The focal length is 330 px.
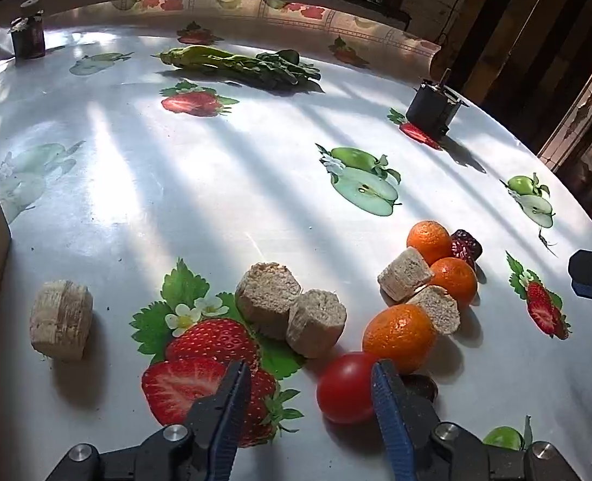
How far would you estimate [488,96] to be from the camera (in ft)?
3.608

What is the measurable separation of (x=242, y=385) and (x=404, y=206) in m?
0.203

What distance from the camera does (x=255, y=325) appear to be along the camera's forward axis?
0.154m

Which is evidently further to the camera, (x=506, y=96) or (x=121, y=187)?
(x=506, y=96)

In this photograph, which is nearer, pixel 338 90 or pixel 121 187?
pixel 121 187

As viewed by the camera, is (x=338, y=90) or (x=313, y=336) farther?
(x=338, y=90)

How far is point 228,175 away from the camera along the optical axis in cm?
22.3

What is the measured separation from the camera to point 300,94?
0.361 metres

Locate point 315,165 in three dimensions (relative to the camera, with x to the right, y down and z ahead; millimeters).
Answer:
(15, -59, 260)

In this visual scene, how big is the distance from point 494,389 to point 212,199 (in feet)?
0.691

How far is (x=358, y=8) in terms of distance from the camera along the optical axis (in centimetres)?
105.7

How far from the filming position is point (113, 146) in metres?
0.219

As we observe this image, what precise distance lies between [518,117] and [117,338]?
1.670m

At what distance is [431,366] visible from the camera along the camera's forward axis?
0.530ft

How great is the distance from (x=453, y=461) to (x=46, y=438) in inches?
5.75

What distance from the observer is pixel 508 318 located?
20.4 centimetres

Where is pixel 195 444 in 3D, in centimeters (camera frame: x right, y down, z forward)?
(-2.6, 4.9, 6.8)

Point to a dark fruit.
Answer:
(422, 385)
